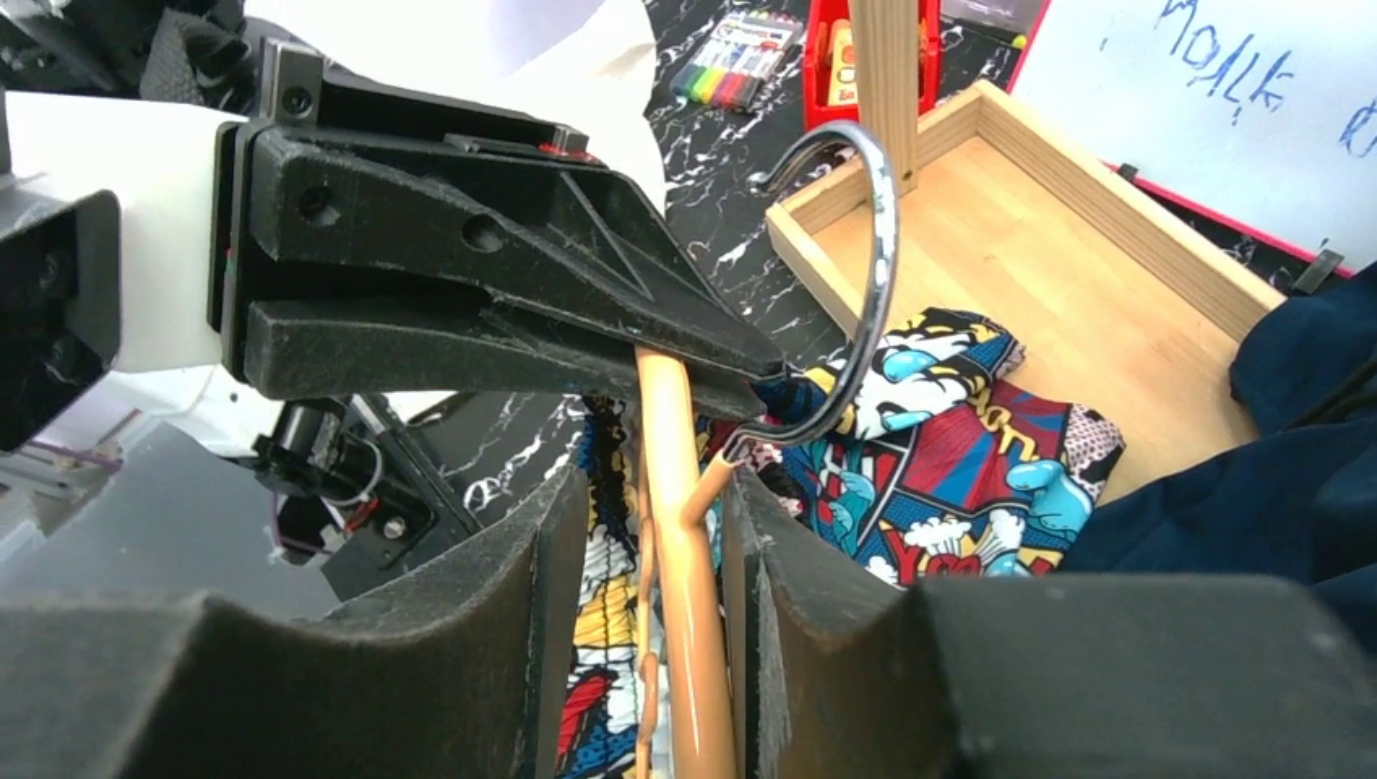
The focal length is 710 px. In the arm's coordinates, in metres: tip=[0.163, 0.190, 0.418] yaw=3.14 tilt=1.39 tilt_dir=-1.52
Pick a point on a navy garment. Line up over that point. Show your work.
Navy garment: pixel (1269, 512)
Spot straight below the gripper: (660, 488)
Error right in the picture ≈ 0.247 m
Error up in the picture ≈ 0.064 m, after correcting for the viewing angle (in raw pixels, the point is below the landing spot)
Picture right, in the arm's axes = (cos(yaw), sin(yaw)) = (cos(3.14), sin(3.14)) = (-1.000, 0.002)
Picture up, in the arm's axes = (-sin(yaw), cos(yaw)) = (-0.002, -1.000)
Move = error right × picture right + error up × picture up = 0.247 × (-1.000, 0.002) + 0.064 × (-0.002, -1.000) = (-0.247, -0.064) m
Goal = tip + move = (0.163, 0.190) + (-0.247, -0.064) = (-0.084, 0.126) m
Length of the move = √((-0.247)² + (-0.064)²) = 0.255 m
Lined up to begin with (within 0.02 m)? 0.255 ≥ 0.02, so no
